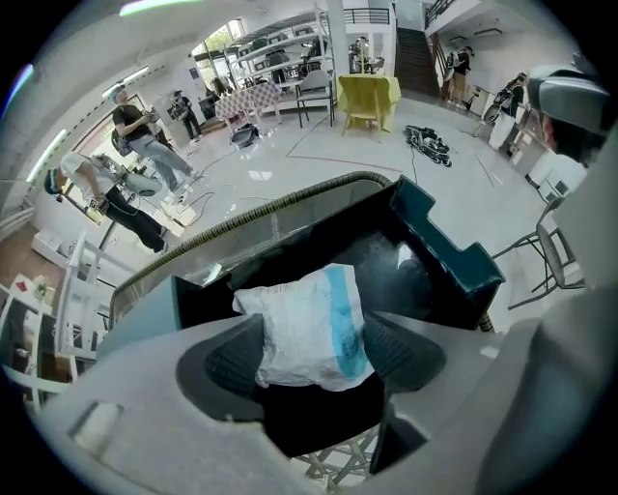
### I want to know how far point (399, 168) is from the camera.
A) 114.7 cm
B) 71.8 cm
A)

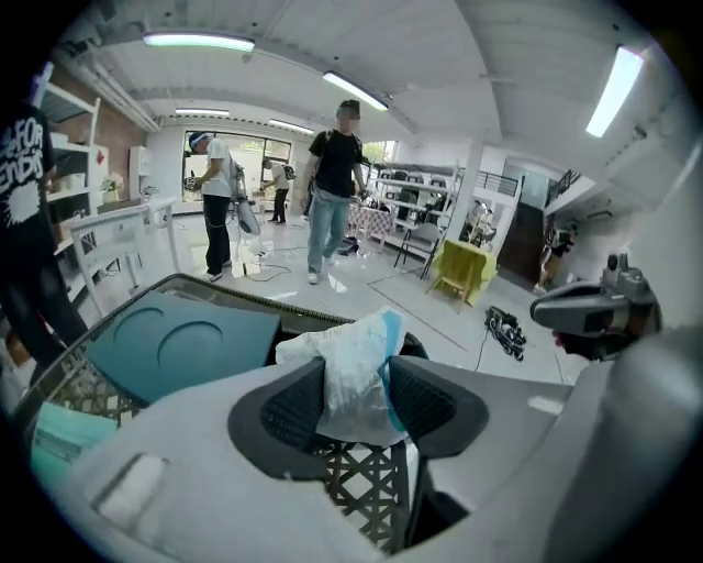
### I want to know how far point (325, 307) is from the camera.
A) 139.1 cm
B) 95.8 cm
A)

